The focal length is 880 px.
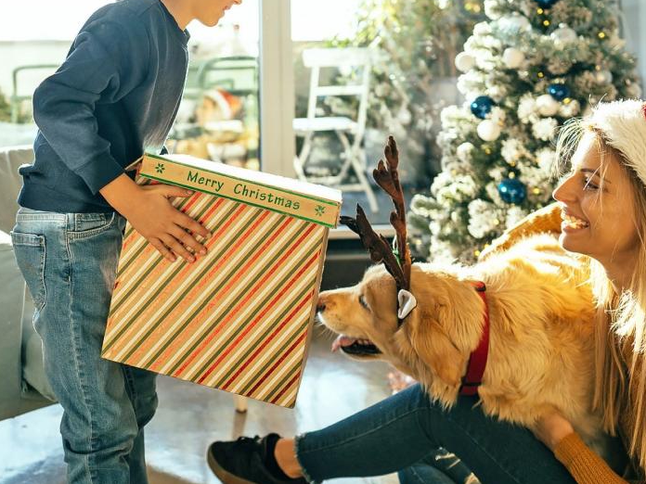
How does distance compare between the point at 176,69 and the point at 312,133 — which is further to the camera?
the point at 312,133

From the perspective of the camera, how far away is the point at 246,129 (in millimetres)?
3880

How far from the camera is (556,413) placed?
56.3 inches

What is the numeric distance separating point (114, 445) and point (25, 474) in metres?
0.85

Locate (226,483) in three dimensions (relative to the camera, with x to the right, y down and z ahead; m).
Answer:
(-0.23, 0.57, 2.05)

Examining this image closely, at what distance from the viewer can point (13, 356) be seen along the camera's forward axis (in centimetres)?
178

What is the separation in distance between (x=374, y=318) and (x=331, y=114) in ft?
8.54

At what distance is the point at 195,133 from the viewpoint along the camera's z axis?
151 inches

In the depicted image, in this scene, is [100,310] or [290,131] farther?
[290,131]

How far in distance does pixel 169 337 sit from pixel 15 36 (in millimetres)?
2800

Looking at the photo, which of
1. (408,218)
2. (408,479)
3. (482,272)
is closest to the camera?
(482,272)

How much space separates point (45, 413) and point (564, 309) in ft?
5.49

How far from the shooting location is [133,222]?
4.19 ft

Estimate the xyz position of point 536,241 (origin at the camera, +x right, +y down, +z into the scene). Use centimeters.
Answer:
(40, 0, 172)

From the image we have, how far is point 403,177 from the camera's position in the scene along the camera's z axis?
403cm

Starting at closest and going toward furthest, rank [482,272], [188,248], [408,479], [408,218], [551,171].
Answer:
[188,248]
[482,272]
[408,479]
[551,171]
[408,218]

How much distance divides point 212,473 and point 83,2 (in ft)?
7.79

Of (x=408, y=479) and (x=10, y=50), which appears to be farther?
(x=10, y=50)

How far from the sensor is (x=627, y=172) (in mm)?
1330

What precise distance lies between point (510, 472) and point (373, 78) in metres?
2.78

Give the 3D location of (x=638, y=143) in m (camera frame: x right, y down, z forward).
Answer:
(0.44, -0.14, 1.29)

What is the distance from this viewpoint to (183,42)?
1.48 meters

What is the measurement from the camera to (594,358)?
1473 millimetres
